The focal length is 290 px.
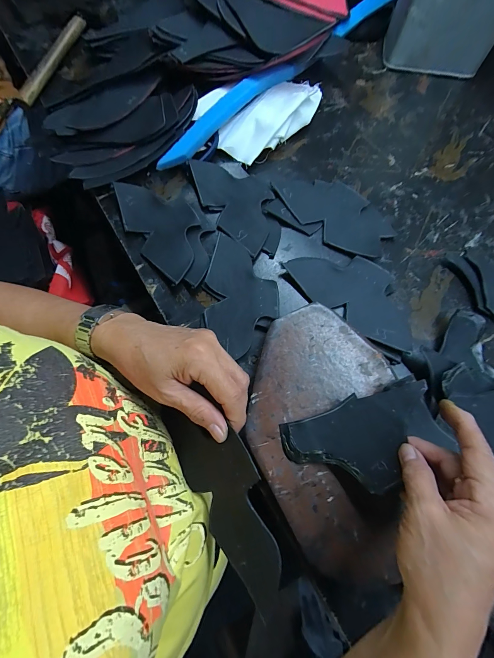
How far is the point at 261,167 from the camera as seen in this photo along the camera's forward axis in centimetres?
43.4

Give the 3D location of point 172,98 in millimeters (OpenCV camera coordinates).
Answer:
(-117, -362, 452)

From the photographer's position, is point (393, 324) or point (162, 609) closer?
point (162, 609)

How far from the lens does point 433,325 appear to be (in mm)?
357

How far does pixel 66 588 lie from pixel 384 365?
1.032 ft

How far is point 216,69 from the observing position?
1.520ft

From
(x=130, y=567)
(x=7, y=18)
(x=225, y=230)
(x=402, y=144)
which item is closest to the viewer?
(x=130, y=567)

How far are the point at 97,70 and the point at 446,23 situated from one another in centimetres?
56.5

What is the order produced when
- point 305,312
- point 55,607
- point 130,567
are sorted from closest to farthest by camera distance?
point 55,607 < point 130,567 < point 305,312

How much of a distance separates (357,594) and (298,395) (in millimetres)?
186

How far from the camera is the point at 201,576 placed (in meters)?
0.25

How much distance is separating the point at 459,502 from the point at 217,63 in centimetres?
63.6

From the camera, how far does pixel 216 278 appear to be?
368 mm

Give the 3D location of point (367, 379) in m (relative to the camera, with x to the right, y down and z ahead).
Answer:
(0.132, 0.056, 0.318)

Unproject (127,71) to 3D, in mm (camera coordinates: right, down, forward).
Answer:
(-194, -420, 470)

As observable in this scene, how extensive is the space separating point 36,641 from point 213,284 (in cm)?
31.2

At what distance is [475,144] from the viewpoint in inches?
17.37

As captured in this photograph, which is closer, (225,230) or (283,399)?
(283,399)

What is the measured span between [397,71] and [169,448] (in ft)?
2.20

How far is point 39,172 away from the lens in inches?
25.02

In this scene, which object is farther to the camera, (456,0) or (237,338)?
(456,0)

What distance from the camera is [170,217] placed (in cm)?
39.7

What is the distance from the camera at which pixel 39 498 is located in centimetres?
15.6
